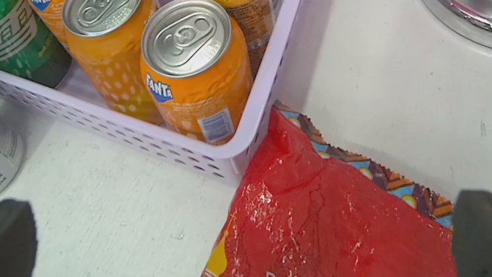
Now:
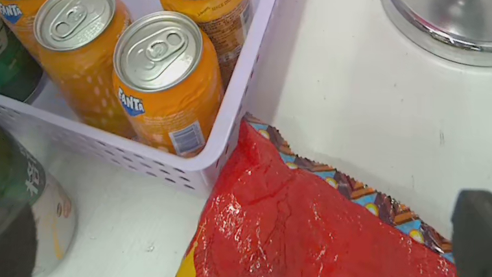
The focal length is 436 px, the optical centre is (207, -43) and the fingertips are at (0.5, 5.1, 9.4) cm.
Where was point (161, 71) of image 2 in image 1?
[189, 57]
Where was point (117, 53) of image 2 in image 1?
[144, 39]
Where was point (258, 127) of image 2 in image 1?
[289, 115]
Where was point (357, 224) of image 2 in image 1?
[394, 216]
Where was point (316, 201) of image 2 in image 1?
[350, 192]
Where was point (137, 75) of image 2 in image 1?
[165, 61]
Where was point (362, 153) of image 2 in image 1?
[397, 143]
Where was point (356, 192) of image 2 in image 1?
[392, 183]
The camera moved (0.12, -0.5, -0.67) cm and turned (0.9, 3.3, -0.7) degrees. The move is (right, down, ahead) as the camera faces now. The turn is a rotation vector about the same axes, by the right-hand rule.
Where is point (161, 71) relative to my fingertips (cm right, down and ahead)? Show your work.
Match in image 1: (189, 57)
Lens distortion: small
With the camera's turn undone = (189, 57) rotated by (-0.9, -3.3, 0.7) degrees = (162, 64)
Disparity in y = 64 − 71 = -7 px, too small to triangulate
Depth ≈ 25.0 cm
Right of the camera ≈ -2.7 cm
Down from the camera ≈ 6.1 cm
Offset = (right, down, depth) − fingertips = (-2.7, 6.1, 25.0) − (0.5, 5.1, 9.4) = (-3.2, 1.0, 15.6) cm
If I closed now, would that point be between the fingertips? no
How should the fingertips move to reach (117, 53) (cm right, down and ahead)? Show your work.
Match in image 1: (144, 39)
Lens distortion: small
With the camera's turn undone = (144, 39) rotated by (-0.9, -3.3, 0.7) degrees = (117, 46)
Disparity in y = 46 − 53 = -7 px, too small to triangulate
Depth ≈ 25.8 cm
Right of the camera ≈ -5.4 cm
Down from the camera ≈ 5.3 cm
Offset = (right, down, depth) − fingertips = (-5.4, 5.3, 25.8) − (0.5, 5.1, 9.4) = (-5.9, 0.2, 16.4) cm
If I closed now, would that point be between the fingertips? no
